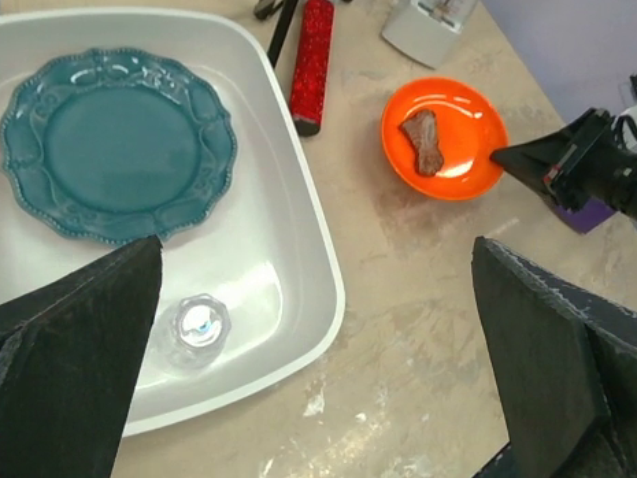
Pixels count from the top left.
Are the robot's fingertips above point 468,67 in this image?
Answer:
No.
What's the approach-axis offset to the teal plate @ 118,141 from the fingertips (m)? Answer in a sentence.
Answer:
In the gripper's forward direction, the gap from the tips to the teal plate @ 118,141 measures 0.267 m.
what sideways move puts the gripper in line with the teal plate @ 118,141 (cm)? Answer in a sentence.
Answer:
Measured sideways from the fingers, the position of the teal plate @ 118,141 is 20.2 cm left.
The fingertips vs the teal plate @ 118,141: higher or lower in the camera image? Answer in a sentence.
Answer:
In the camera image, the fingertips appear lower than the teal plate @ 118,141.
